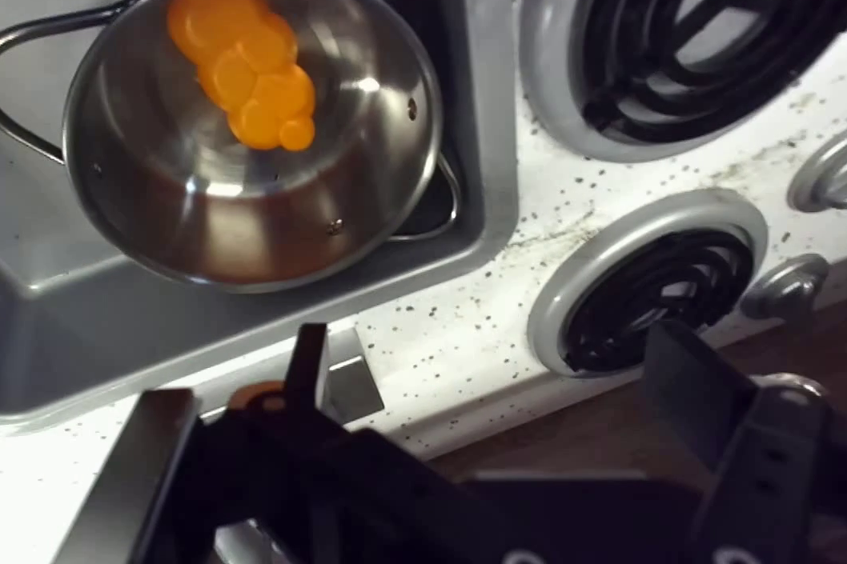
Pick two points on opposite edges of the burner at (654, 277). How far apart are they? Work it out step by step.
Real size ≈ 13.3 cm
Edge pixels: (531, 344), (763, 219)
Size in the image = sqrt((763 - 531)^2 + (344 - 219)^2) = 264 px
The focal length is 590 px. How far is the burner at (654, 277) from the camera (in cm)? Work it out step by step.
Distance = focal length * real size / size in the image = 590 * 13.3 / 264 = 29.7 cm
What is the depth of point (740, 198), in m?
0.290
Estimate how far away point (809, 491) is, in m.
0.085
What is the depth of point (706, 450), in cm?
13.3
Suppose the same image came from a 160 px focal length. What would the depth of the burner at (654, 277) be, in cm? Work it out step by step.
Distance = focal length * real size / size in the image = 160 * 13.3 / 264 = 8.1 cm
